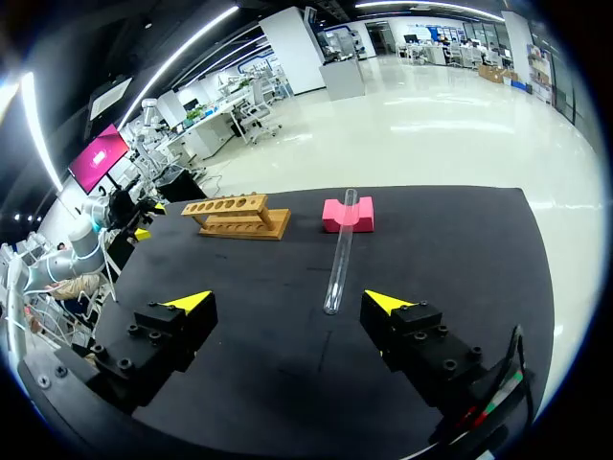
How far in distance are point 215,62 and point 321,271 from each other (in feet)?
22.35

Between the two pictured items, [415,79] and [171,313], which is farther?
[415,79]

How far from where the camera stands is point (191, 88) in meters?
4.79

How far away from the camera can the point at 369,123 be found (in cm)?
220.1

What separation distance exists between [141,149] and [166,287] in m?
2.92

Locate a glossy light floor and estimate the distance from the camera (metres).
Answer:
[431, 106], 2.001 metres

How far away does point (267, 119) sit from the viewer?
3.59 m

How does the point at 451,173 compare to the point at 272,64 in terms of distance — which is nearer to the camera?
the point at 451,173

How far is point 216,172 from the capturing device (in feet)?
9.26

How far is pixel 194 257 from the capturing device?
1.429ft

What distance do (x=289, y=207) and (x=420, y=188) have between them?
26.8 cm

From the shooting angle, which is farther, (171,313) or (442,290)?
(442,290)

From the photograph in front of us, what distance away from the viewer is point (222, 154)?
332.3 cm

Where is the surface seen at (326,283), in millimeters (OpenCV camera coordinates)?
(47, 87, 283)

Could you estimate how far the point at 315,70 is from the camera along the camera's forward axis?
3.65 meters

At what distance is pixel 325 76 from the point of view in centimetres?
285.9

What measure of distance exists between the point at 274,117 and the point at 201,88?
3476 millimetres

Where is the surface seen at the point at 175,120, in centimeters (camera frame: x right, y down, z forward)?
(-380.2, -330.6, 509.7)
